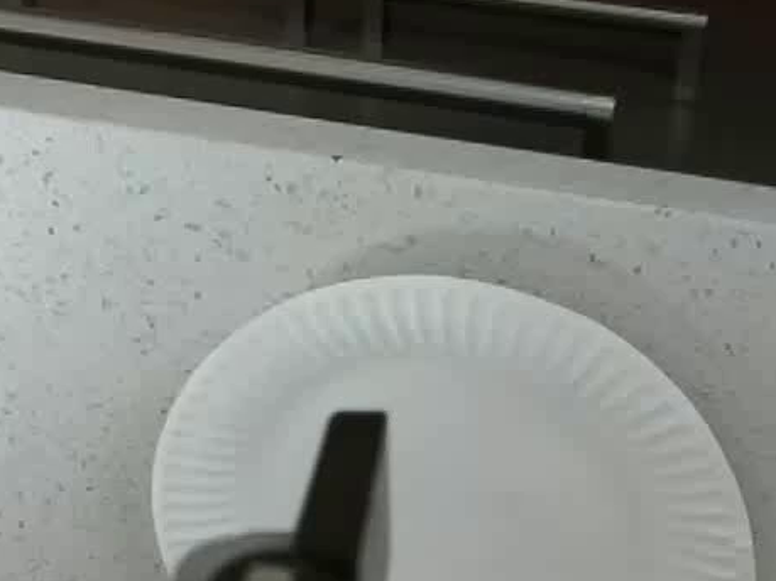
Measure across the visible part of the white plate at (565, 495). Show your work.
Actual size ≈ 20.9 cm
Edge pixels: (194, 374), (753, 578)
Size in the image = sqrt((753 - 194)^2 + (578 - 374)^2) = 595 px
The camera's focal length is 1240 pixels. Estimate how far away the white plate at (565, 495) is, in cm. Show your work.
Distance = focal length * actual size / size in the image = 1240 * 20.9 / 595 = 43.6 cm
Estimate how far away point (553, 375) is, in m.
0.419
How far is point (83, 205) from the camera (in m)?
0.441
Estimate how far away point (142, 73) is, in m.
0.484
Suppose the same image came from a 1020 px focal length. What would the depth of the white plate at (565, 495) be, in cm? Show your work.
Distance = focal length * actual size / size in the image = 1020 * 20.9 / 595 = 35.8 cm
